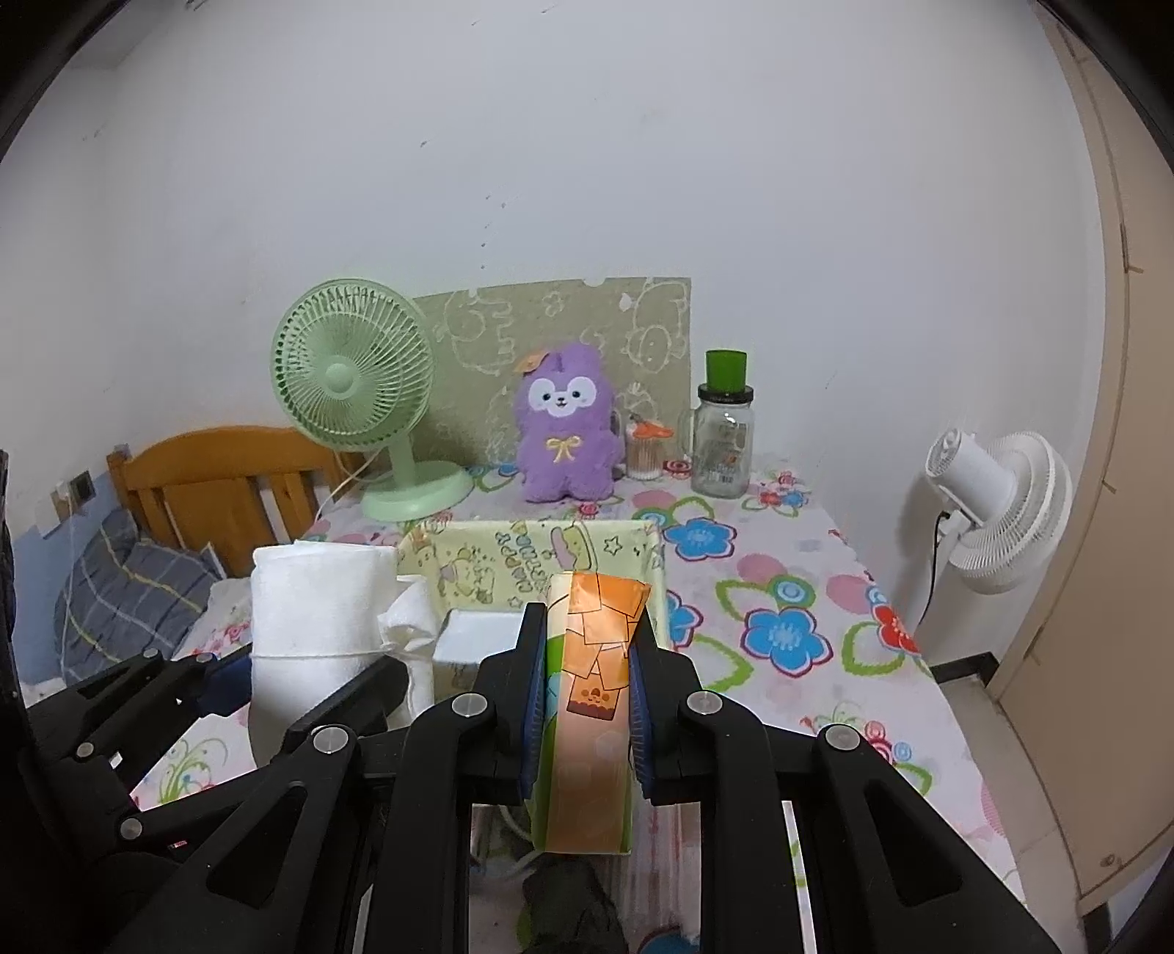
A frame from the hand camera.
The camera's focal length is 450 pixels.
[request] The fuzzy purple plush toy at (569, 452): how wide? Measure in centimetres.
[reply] 12.3
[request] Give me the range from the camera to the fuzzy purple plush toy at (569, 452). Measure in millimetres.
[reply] 572
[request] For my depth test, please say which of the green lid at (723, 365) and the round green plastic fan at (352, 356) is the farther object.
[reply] green lid
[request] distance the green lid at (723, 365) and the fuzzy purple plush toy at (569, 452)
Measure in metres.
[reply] 0.222
